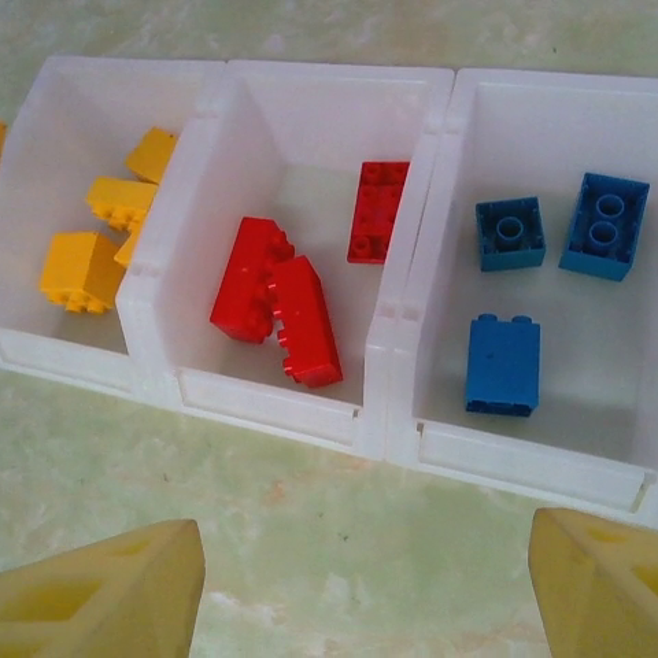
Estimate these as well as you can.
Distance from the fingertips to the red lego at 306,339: 0.18 metres.
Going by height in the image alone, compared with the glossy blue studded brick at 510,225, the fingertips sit lower.
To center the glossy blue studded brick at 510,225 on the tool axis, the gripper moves 0.08 metres to the right and 0.00 metres up.
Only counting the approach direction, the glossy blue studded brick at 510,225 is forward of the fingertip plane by 0.21 metres.
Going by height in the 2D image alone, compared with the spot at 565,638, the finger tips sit higher.
